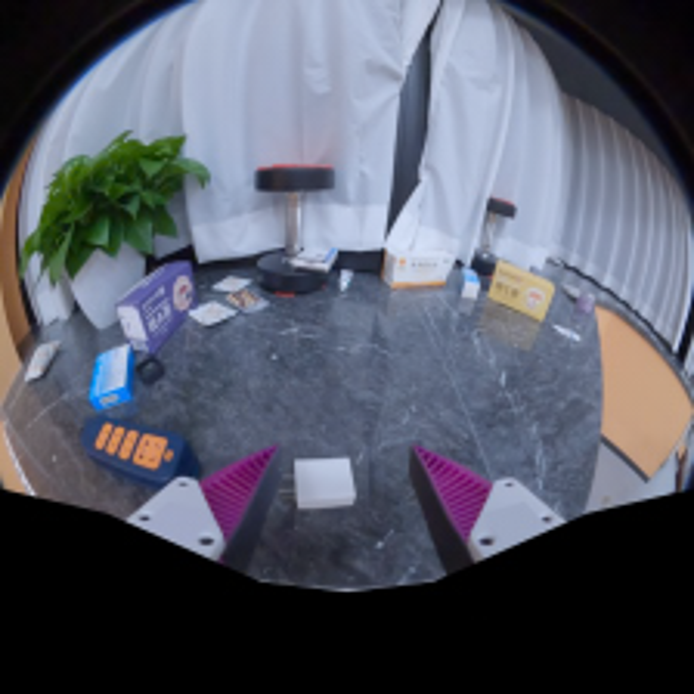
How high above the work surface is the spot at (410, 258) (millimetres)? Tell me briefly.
Its height is 70 millimeters.

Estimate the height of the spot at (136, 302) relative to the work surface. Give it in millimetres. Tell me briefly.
Its height is 94 millimeters.

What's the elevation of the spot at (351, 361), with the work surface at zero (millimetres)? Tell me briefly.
Its height is 0 millimeters.

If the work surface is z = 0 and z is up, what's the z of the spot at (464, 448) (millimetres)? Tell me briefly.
Its height is 0 millimeters.

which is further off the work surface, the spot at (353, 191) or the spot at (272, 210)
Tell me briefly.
The spot at (353, 191) is higher.

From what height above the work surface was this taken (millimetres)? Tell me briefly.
The camera is at 253 millimeters.

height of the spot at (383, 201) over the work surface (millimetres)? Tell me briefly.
Its height is 193 millimeters.

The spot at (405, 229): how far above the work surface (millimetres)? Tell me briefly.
It's 129 millimeters up.

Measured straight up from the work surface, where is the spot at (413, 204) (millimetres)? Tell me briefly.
Its height is 194 millimeters.

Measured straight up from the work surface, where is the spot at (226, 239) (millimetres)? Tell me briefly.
It's 95 millimeters up.

